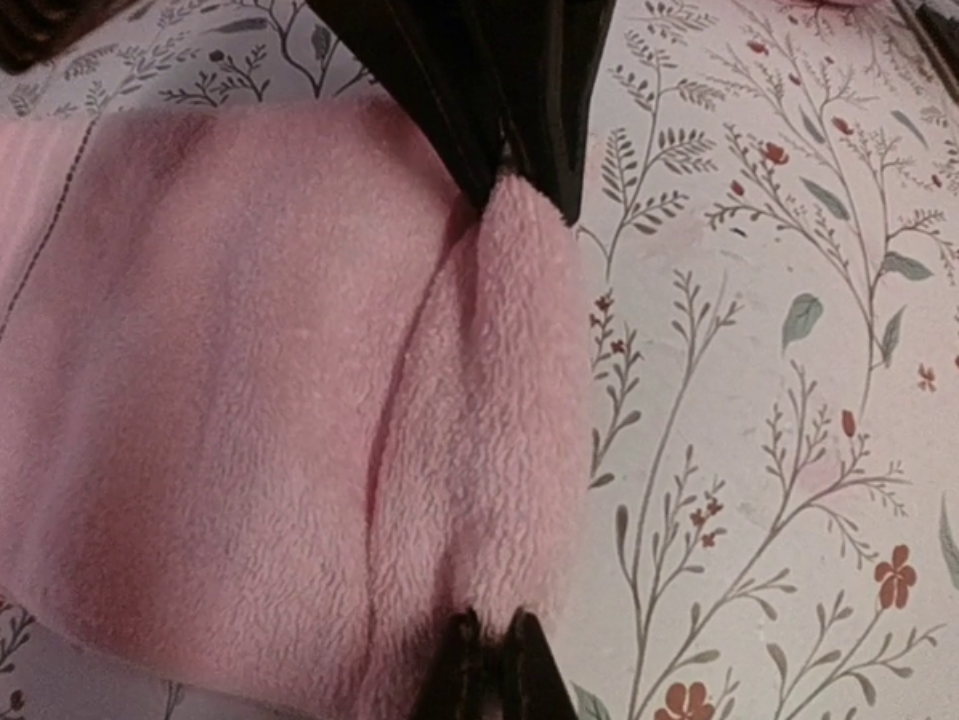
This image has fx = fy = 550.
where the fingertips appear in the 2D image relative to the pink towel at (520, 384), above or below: Below
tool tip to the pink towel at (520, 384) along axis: 2.6 centimetres
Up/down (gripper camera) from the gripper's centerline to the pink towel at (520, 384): Up
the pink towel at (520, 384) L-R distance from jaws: 0.5 centimetres right
